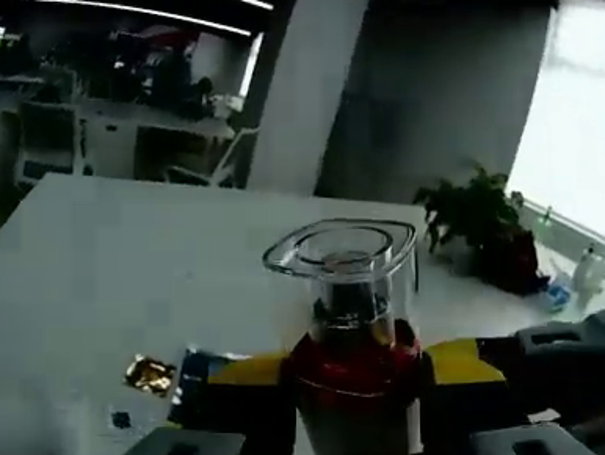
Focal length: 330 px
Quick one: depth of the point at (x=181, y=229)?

approx. 82.5 cm

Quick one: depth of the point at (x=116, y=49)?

approx. 388.9 cm

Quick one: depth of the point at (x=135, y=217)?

approx. 81.6 cm

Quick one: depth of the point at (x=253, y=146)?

approx. 289.7 cm

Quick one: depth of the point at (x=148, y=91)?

approx. 378.8 cm

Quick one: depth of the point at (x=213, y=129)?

approx. 259.4 cm

